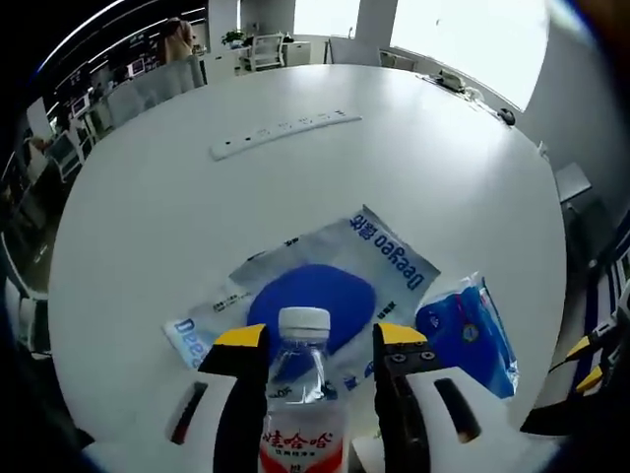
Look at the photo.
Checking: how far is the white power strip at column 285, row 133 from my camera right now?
314 mm.

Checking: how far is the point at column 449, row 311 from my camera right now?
155 mm.

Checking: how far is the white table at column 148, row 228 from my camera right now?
193 mm.

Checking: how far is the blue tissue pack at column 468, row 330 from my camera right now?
141 mm.

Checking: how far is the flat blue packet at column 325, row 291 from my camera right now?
160 mm.

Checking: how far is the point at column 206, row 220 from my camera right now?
206 mm.

